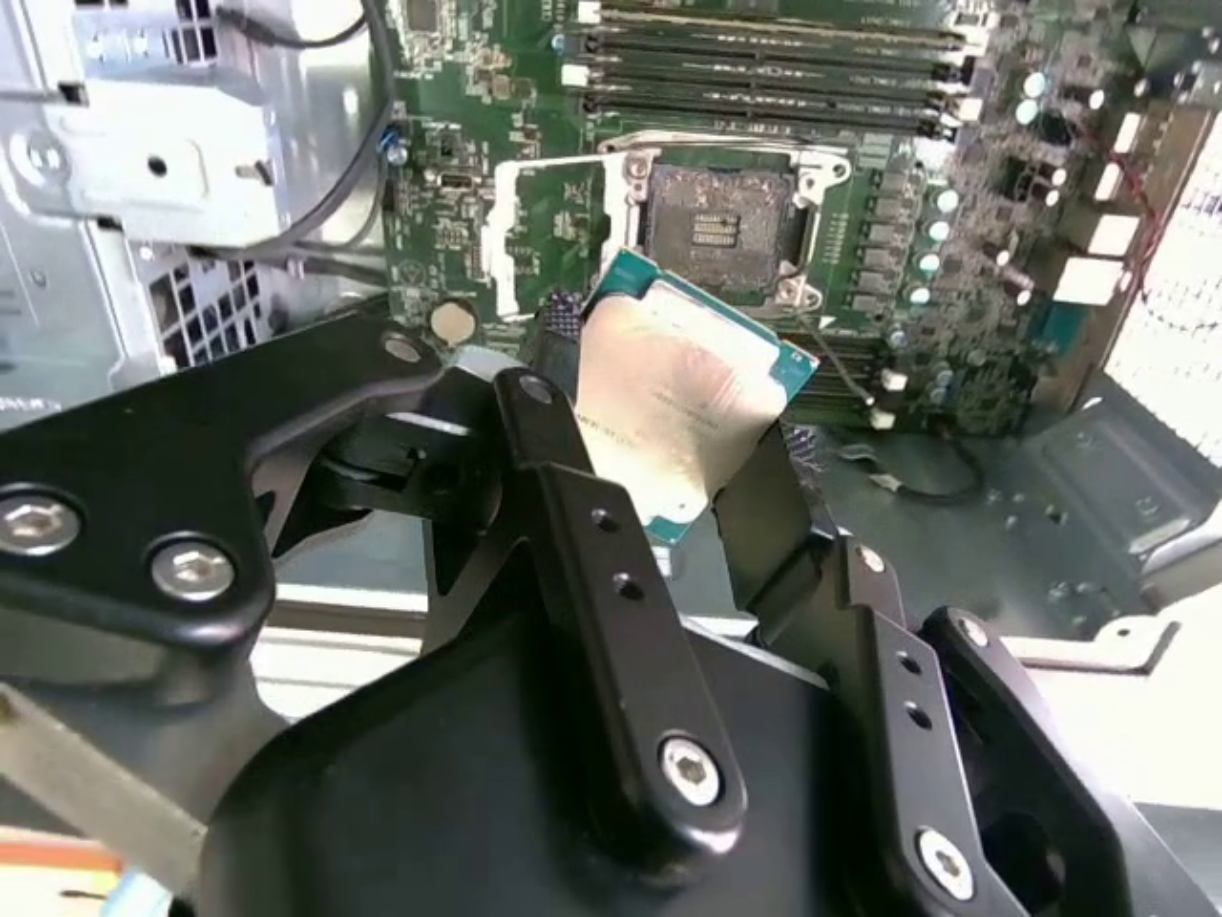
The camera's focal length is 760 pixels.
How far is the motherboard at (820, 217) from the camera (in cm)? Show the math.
Real size ≈ 30.8 cm
Endpoints: (384, 217), (1156, 217)
Apparent size = 1156 − 384 = 772 px
Depth = focal length × real size / apparent size = 760 × 30.8 / 772 = 30.3 cm
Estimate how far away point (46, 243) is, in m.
0.252
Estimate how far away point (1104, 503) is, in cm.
27.1
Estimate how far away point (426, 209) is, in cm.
32.4
